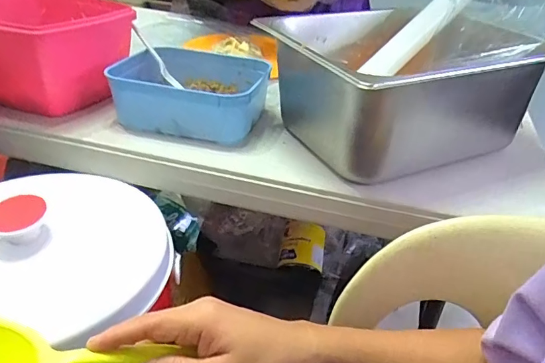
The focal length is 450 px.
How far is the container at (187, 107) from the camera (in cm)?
61.6
